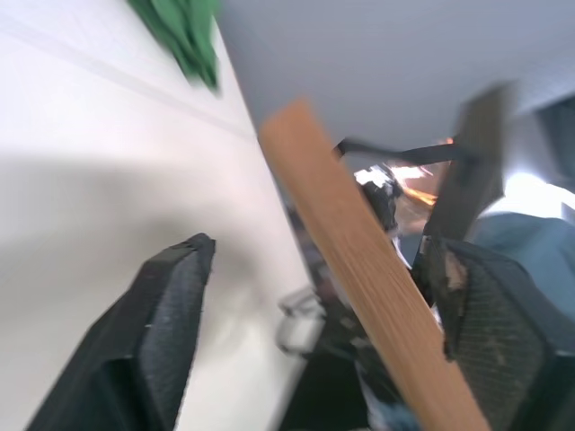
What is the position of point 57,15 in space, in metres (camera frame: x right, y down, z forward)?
(-0.183, -0.161, 0.279)

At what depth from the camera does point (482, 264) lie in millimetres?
75

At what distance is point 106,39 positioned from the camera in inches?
12.88

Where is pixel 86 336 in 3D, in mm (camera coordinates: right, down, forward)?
(-37, 22, 65)

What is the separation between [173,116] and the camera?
15.68 inches

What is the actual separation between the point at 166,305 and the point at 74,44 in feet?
1.007

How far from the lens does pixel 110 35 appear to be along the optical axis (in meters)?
0.336

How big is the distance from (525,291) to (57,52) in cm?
32.7

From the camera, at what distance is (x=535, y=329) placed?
0.199ft

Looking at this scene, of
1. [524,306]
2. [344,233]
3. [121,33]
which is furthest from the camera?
[121,33]

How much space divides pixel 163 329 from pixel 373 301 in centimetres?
9.1

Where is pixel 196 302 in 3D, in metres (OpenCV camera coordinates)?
(-0.023, 0.022, 0.089)

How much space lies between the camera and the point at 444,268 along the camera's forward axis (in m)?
0.090

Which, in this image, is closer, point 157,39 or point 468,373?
point 468,373

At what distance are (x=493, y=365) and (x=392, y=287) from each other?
0.219 ft

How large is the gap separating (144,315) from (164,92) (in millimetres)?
387

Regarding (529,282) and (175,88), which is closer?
(529,282)

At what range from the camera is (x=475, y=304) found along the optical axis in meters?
0.077

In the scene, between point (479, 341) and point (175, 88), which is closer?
point (479, 341)

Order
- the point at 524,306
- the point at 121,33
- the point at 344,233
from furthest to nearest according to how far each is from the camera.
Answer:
the point at 121,33 → the point at 344,233 → the point at 524,306

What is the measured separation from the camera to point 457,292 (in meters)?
0.084

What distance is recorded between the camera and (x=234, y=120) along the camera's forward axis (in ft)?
1.911
